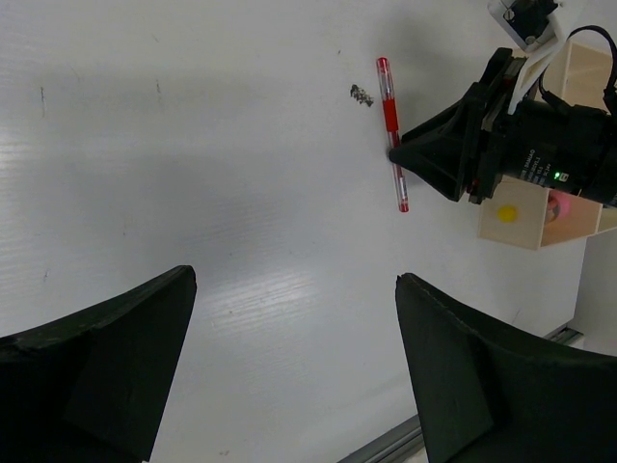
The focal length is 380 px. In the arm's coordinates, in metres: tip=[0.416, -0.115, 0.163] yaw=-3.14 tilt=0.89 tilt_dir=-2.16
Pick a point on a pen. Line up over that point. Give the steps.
Pen: at (384, 72)
Spot straight below the gripper: (182, 226)
Error right in the picture ≈ 0.182 m
Error up in the picture ≈ 0.127 m
Picture right, in the arm's axes = (cos(yaw), sin(yaw)) = (cos(-3.14), sin(-3.14)) = (-1.000, -0.002)
Picture up, in the arm's axes = (-sin(yaw), cos(yaw)) = (0.002, -1.000)
Move = error right · picture right + error up · picture up = 0.182 · (-1.000, -0.002) + 0.127 · (0.002, -1.000) = (-0.182, -0.127) m
Goal = tip + move = (0.416, -0.115) + (-0.182, -0.127) = (0.234, -0.242) m
Distance to move = √((-0.182)² + (-0.127)²) = 0.222 m
Lined up already (within 0.02 m)? 0.222 ≥ 0.02, so no
